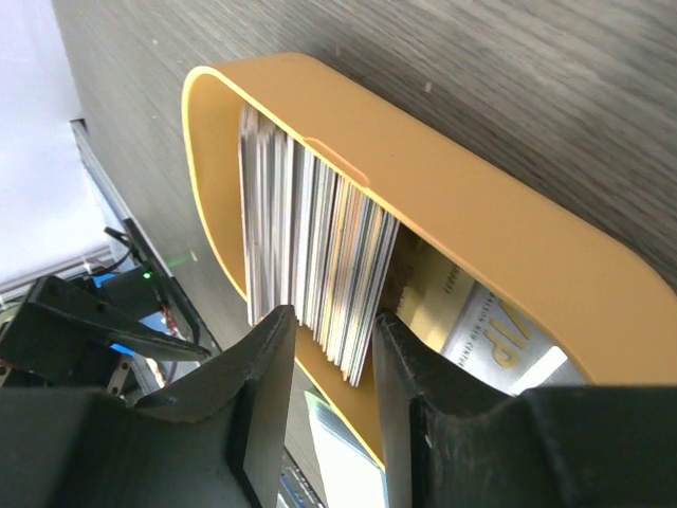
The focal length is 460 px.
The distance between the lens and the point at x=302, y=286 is 17.0 cm.
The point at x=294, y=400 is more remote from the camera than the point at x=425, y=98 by 21.2 cm.
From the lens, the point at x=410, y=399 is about 7.3 cm away.
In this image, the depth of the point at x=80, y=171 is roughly 74.8 cm.
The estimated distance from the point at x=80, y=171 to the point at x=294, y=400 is 60.9 cm.
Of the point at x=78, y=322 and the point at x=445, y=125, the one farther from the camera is the point at x=78, y=322.
